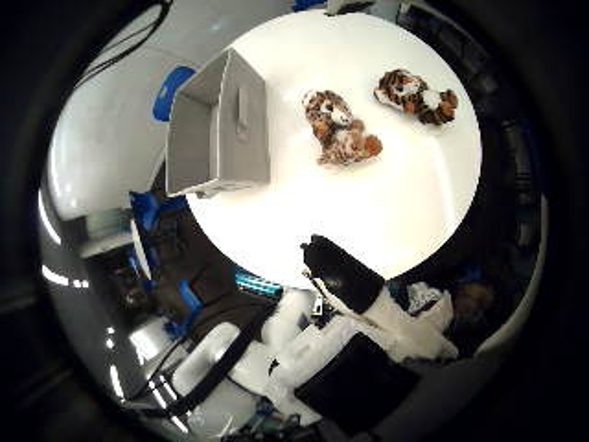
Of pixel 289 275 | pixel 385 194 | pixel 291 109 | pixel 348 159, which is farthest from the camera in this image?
pixel 289 275

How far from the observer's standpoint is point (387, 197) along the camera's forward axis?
9.80 inches

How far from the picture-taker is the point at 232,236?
42.4 centimetres

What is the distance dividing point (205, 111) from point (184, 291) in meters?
2.073

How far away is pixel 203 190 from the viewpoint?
271 millimetres

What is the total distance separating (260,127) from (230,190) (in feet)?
0.607

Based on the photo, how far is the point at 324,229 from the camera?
31.2 cm

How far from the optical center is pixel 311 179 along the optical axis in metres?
0.303

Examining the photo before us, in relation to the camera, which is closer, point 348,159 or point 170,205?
point 348,159

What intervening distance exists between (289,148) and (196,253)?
2.374m

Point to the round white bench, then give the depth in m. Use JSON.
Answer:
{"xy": [387, 231], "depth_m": 0.259}

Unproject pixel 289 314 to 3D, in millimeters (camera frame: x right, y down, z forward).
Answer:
(-4, 228, 288)

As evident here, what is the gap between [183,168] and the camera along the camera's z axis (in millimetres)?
314

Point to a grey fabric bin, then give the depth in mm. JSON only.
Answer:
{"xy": [219, 127], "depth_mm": 183}

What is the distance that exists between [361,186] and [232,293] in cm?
214.3

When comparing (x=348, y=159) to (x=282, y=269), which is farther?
(x=282, y=269)

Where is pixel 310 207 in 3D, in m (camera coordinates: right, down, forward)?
(0.043, -0.025, 0.316)

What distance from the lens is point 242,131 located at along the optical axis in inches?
9.23

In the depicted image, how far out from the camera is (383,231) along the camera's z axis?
26.2 centimetres
